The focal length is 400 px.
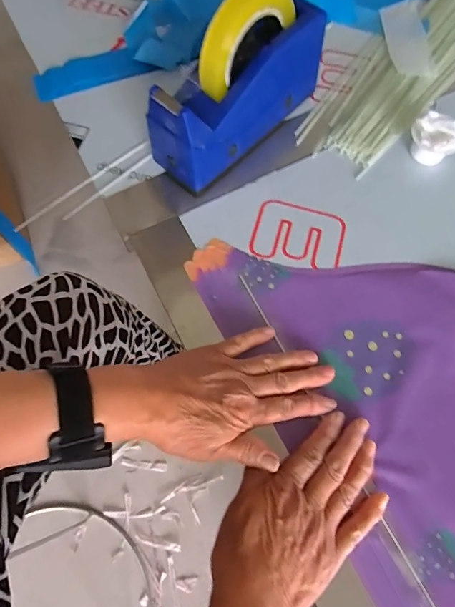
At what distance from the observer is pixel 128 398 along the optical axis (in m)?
0.286

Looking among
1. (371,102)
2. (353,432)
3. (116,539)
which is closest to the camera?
(353,432)

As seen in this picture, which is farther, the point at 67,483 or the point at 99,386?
the point at 67,483

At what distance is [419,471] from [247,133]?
35.8 centimetres

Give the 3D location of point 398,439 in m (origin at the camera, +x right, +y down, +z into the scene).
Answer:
(0.145, 0.115, 0.341)

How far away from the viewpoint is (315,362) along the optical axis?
1.181 ft

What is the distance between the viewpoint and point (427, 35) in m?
0.500

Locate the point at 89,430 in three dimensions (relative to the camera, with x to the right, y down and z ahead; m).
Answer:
(-0.091, 0.084, 0.270)

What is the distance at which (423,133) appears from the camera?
0.413 metres

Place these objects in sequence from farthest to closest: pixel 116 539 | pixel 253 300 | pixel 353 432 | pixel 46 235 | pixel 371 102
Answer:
pixel 46 235
pixel 116 539
pixel 371 102
pixel 253 300
pixel 353 432

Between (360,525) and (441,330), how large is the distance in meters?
0.187

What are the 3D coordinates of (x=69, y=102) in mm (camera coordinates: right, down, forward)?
(-189, -240, 480)

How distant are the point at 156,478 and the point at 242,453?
1.670 feet

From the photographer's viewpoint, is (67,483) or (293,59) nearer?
(293,59)

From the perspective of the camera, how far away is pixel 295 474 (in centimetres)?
31.4

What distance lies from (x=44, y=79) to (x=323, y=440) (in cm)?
51.5

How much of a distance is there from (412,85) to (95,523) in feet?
2.739

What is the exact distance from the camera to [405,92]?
0.469m

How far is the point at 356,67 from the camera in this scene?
1.621 ft

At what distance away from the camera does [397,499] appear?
0.326 meters

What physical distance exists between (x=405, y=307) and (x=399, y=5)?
1.417 feet

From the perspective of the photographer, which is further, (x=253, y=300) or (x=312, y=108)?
(x=312, y=108)

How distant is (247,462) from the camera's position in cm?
31.5
